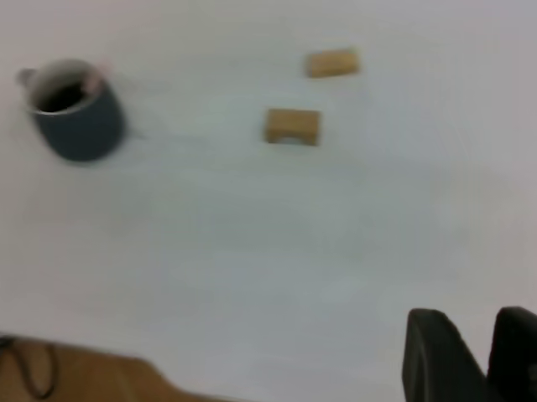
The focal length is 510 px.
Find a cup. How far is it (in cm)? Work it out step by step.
Position in the image: (80, 126)
Endpoints: (37, 126), (112, 88)
Size in pixels = √((112 − 37)² + (126 − 88)²) = 84 px
True size ≈ 8.7 cm
Depth = focal length × true size / size in pixels = 510 × 8.7 / 84 = 52.8 cm
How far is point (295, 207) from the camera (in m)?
0.551
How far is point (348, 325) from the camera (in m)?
0.488
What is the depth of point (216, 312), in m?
0.497
